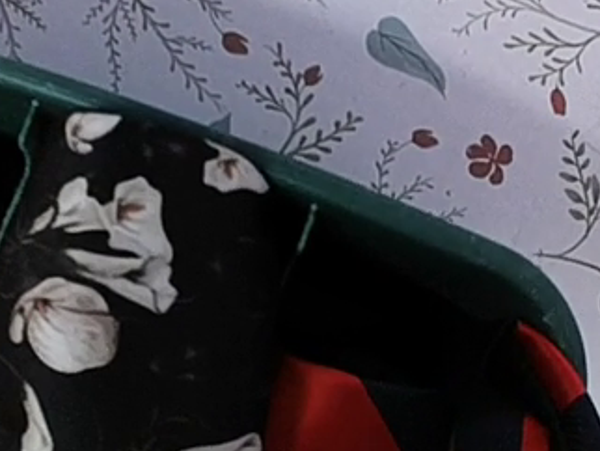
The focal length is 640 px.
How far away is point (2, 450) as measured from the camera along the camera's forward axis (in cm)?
9.5

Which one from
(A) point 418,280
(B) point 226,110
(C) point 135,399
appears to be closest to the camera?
(C) point 135,399

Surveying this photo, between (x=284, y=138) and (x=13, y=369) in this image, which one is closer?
(x=13, y=369)

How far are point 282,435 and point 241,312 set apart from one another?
0.091ft

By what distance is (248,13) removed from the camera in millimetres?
207

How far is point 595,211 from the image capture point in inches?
8.19

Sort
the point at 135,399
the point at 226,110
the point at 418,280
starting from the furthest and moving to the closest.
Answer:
1. the point at 226,110
2. the point at 418,280
3. the point at 135,399

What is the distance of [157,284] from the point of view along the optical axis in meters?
0.100

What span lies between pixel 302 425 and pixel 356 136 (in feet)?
0.365

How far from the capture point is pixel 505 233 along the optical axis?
0.670 feet

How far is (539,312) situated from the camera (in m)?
0.115

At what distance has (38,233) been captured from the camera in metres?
0.103

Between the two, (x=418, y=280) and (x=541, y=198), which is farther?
(x=541, y=198)

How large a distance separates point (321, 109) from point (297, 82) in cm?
1.2

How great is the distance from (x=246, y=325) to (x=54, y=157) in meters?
0.045

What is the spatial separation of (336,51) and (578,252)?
0.351 ft

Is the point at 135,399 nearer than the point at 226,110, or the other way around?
the point at 135,399

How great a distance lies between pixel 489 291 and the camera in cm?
12.4

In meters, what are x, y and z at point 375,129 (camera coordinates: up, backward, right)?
(0.031, -0.205, 0.025)

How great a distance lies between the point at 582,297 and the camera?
0.203m

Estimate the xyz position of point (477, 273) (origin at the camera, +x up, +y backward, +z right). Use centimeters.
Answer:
(-0.9, -11.7, 3.4)

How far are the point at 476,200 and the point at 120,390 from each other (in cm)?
14.3

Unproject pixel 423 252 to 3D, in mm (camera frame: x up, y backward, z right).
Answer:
(-5, -118, 23)
